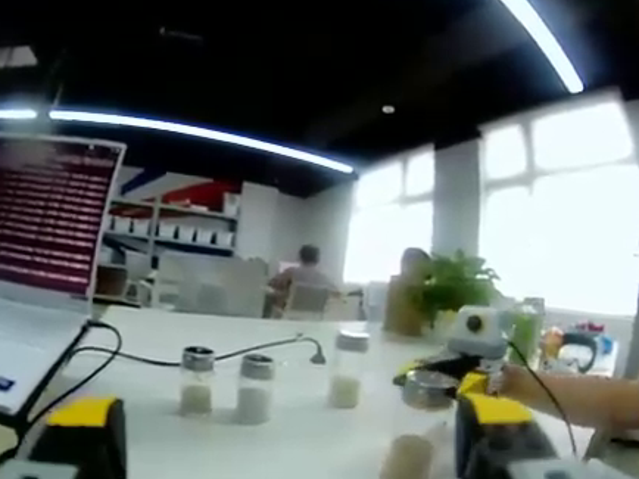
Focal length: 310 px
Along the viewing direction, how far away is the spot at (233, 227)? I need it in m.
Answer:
5.238 m
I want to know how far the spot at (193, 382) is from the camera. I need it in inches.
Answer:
13.6 in
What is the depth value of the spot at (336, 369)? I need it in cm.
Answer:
46.7 cm
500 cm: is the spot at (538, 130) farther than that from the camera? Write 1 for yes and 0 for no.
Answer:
0
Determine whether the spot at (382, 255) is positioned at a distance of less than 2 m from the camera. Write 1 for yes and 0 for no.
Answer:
0
